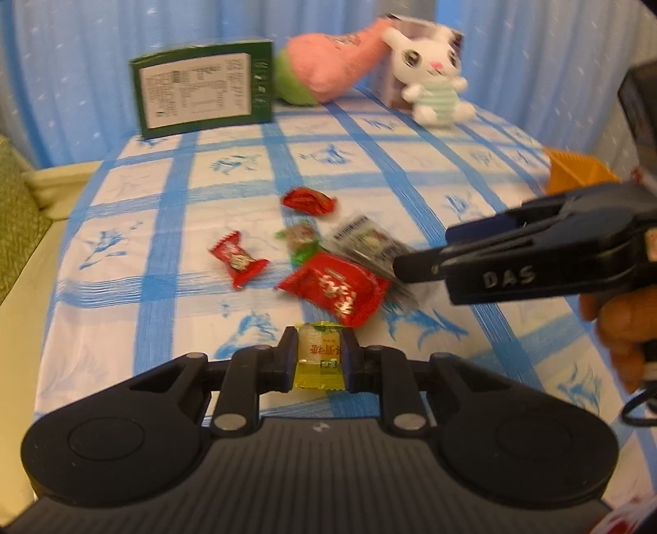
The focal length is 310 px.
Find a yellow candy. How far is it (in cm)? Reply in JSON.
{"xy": [318, 356], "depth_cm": 13.4}
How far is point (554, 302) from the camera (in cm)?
21.8
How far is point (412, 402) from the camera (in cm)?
6.7
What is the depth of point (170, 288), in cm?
20.4
